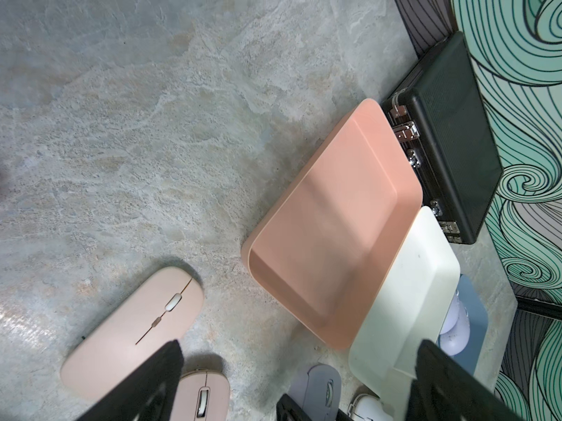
Q: Say the depth of the spot at (380,369). (Unit: centimeters)
A: 37.5 centimeters
Q: How far does the spot at (247,26) lie from the point of view of this shot in centimeters?
A: 27.3 centimeters
Q: How far is it from the spot at (316,62) over to the spot at (227,238) in centimeters?
A: 24.7 centimeters
